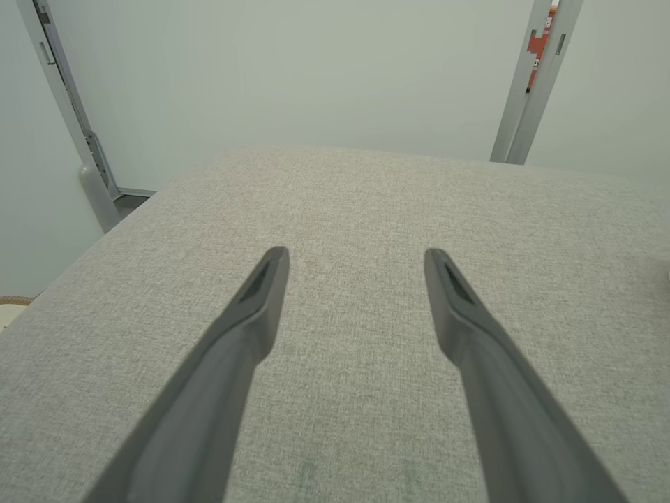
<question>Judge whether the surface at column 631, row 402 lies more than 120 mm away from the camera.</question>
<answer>Yep.</answer>
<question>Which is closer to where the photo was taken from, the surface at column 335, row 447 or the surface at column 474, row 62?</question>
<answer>The surface at column 335, row 447.</answer>
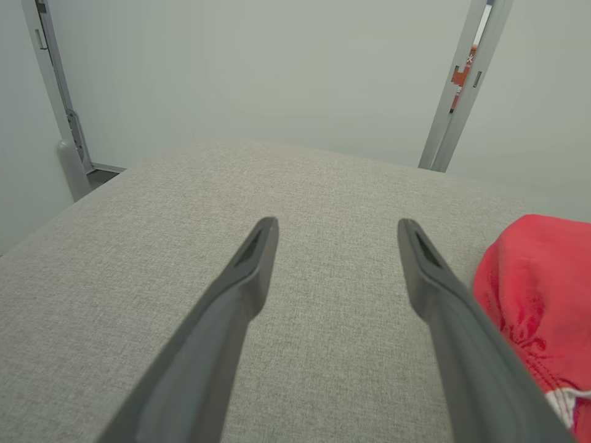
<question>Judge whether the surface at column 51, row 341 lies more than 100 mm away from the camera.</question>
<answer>Yep.</answer>
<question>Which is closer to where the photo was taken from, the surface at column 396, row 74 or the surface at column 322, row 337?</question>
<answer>The surface at column 322, row 337.</answer>
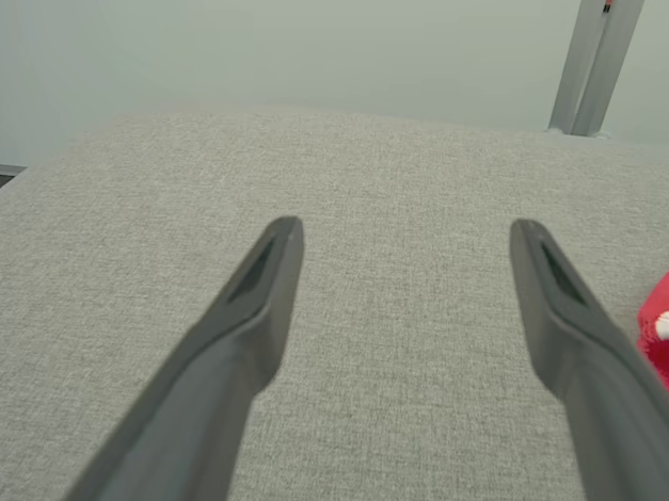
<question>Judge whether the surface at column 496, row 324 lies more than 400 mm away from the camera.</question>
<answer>Nope.</answer>
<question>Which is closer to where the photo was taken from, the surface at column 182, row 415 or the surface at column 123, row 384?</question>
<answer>The surface at column 182, row 415.</answer>
